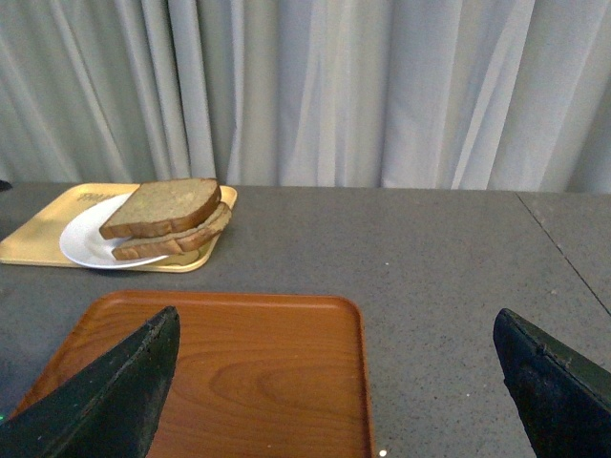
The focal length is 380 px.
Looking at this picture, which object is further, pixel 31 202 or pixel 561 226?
pixel 31 202

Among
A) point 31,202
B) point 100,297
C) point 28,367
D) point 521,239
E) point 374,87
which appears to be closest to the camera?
point 28,367

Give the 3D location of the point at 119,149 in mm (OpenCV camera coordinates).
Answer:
(-345, -156, 701)

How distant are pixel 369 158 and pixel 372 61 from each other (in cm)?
16.3

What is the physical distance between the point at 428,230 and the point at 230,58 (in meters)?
0.41

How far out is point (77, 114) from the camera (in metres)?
0.67

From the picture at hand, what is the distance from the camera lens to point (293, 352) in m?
0.39

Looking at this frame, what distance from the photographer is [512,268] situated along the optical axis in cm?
50.2

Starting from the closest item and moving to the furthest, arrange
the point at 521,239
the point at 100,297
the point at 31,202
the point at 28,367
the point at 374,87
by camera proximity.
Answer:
the point at 28,367 < the point at 100,297 < the point at 521,239 < the point at 374,87 < the point at 31,202

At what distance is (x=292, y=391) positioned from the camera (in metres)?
0.35

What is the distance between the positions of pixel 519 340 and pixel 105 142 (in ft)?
2.44

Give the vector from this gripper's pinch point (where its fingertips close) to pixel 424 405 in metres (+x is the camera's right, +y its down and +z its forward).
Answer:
(0.099, 0.133, 0.240)

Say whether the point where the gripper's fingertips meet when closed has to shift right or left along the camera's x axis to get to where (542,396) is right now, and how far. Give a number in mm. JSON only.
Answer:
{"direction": "right", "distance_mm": 43}

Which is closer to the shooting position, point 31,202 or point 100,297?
point 100,297

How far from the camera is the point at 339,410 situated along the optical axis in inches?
13.16

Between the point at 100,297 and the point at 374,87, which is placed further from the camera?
the point at 374,87

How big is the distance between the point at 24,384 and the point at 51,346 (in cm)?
4.5

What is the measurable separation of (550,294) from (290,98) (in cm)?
46.3

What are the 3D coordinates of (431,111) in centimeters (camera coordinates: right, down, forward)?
(19.4, -18.9, 58.5)

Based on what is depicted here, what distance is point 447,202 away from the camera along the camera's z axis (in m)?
0.65

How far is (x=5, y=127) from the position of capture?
68.8 centimetres

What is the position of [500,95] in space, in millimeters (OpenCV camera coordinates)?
(291, -205, 562)

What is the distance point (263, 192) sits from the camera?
27.39 inches

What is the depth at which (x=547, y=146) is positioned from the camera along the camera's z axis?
0.61 m

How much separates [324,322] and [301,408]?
10.6 centimetres

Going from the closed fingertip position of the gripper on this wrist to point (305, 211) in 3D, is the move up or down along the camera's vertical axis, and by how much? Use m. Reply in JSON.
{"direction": "up", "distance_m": 0.059}

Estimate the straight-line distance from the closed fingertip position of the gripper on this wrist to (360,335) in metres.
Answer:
0.32
